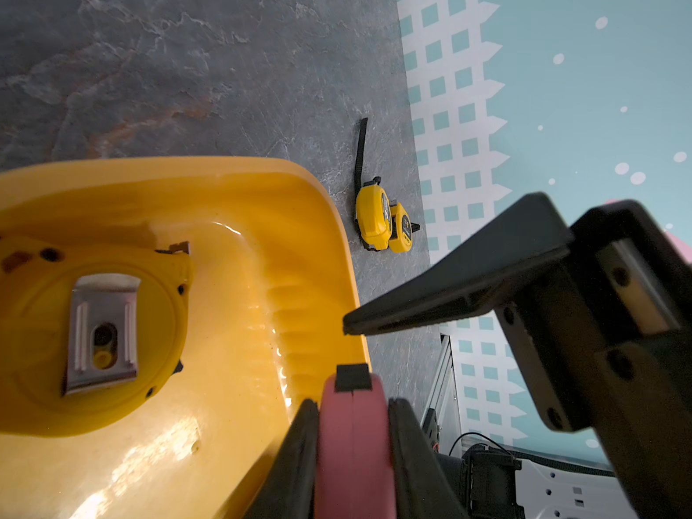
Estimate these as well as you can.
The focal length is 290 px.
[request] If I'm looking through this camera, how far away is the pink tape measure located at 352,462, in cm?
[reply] Roughly 8.7 centimetres from the viewpoint.
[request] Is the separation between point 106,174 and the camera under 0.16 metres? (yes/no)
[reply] Yes.
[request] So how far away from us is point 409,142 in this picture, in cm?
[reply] 52.1 centimetres.
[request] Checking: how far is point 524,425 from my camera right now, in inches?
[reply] Depth: 26.2 inches.
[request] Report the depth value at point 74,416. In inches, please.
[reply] Looks like 3.8 inches.
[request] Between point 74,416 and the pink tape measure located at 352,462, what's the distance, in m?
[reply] Around 0.089 metres.
